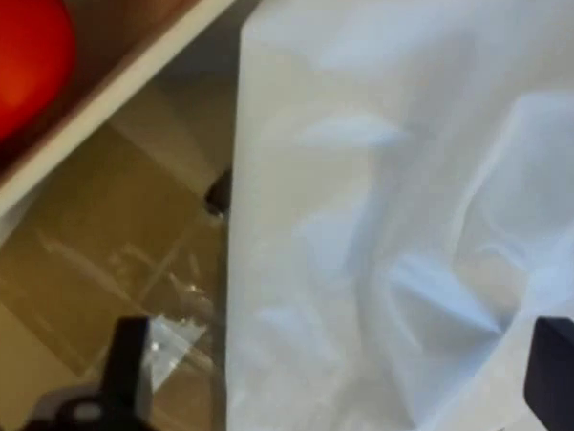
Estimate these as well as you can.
Operator: Tell me how far it is between the white towel seen at (352, 253) and the point at (563, 166). In centimeters, please.
Robot: 4.9 cm
Operator: Where along the depth axis is the point at (130, 9), counting from the camera (centimeters)?
Robot: 17.6 cm
Operator: Work out how far the white towel seen at (352, 253) is from the camera's viewpoint. In centimeters, please.
Robot: 16.8 cm
Operator: Distance of the point at (229, 113) from the lens (centimeters)?
Robot: 17.0 cm
Operator: Compute the depth of the point at (563, 166) in camera coordinates. In centimeters, please.
Robot: 16.4 cm
